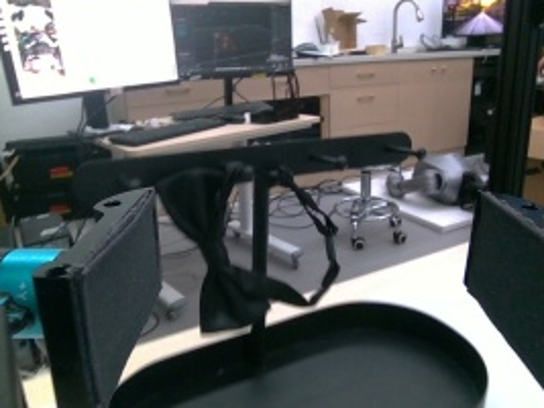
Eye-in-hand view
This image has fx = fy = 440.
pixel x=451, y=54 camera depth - 3.249 meters
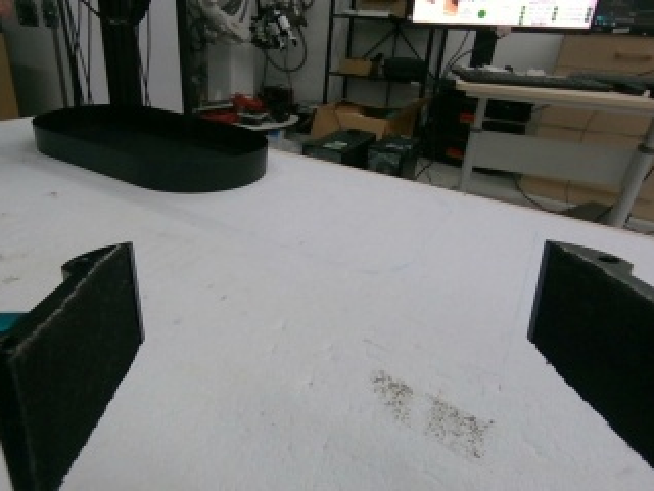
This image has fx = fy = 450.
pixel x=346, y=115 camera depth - 2.663 meters
